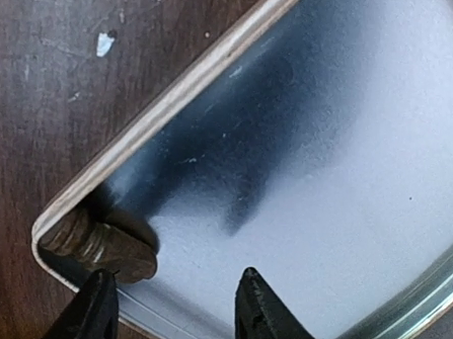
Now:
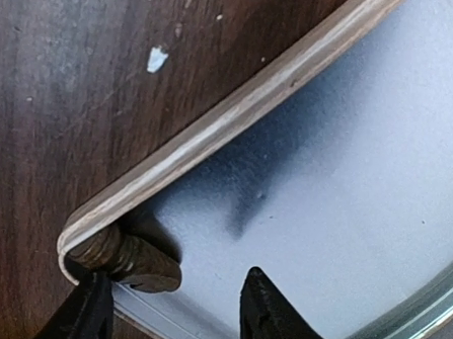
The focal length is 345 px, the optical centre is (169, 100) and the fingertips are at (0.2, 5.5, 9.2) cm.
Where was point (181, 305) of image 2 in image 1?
[165, 296]
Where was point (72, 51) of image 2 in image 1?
[28, 43]
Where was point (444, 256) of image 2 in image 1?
[447, 236]
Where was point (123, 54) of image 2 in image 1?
[73, 41]
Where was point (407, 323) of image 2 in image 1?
[413, 308]
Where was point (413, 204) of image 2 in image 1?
[415, 185]
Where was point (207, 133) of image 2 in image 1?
[156, 110]
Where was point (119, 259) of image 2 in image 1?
[88, 245]
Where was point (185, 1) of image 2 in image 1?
out of view
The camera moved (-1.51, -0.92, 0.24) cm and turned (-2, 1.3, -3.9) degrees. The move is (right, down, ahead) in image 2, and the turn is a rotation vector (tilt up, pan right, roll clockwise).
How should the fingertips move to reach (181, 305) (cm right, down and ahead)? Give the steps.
Match in image 1: (165, 296)
Lens distortion: too large to triangulate
Depth by eye ≈ 11.4 cm
Right of the camera ≈ 0.5 cm
Down from the camera ≈ 7.7 cm
From the fingertips = (right, down, depth) - fingertips = (0.5, 7.7, 11.4) - (0.2, 5.5, 9.2) = (0.3, 2.2, 2.2) cm
Between the fingers? no
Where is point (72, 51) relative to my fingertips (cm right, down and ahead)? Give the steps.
Match in image 1: (28, 43)
Lens distortion: too large to triangulate
Depth by eye ≈ 8.8 cm
Right of the camera = (x - centre x) · depth / focal length = (72 - 169) · 8.8 / 345 = -2.5 cm
Down from the camera = (y - centre y) · depth / focal length = (51 - 100) · 8.8 / 345 = -1.2 cm
From the fingertips = (right, down, depth) - fingertips = (-2.5, -1.2, 8.8) - (0.2, 5.5, 9.2) = (-2.7, -6.7, -0.4) cm
Between the fingers? no
